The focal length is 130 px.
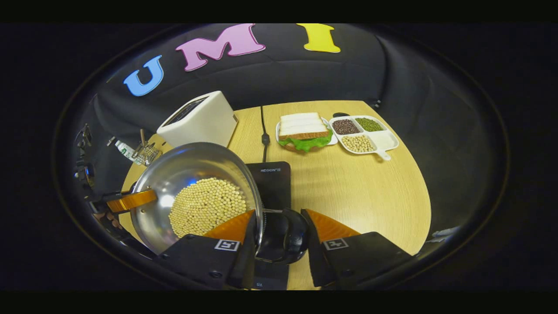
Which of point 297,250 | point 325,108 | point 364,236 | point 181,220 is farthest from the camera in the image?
point 325,108

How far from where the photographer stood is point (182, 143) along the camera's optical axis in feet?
0.766

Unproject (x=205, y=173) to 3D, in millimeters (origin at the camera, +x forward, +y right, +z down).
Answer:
(210, -133, 12)

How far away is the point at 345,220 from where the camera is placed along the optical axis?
0.173 meters

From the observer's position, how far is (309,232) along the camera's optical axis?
0.097 m

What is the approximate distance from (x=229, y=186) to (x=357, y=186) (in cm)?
21.8

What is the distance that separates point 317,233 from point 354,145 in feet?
0.762

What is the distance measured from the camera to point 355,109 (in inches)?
13.63

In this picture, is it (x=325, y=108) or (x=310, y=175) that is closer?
(x=310, y=175)

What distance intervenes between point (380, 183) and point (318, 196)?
134mm

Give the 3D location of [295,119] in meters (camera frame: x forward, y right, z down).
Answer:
(0.286, 0.037, -0.127)

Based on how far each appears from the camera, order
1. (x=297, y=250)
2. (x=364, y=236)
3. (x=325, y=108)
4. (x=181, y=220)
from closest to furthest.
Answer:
(x=364, y=236), (x=297, y=250), (x=181, y=220), (x=325, y=108)

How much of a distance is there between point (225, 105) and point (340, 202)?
36.1 centimetres

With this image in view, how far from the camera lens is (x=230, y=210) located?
0.176m

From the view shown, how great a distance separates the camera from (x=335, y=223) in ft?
0.324

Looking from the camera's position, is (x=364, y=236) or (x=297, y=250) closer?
(x=364, y=236)

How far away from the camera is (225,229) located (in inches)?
3.66

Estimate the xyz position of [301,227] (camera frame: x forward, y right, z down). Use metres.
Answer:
(0.101, 0.019, 0.058)

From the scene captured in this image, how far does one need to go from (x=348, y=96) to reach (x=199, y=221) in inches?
28.24

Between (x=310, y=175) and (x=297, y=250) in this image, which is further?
(x=310, y=175)

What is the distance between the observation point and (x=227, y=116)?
0.303 metres

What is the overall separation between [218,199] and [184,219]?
0.292 feet

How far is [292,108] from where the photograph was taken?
1.241ft
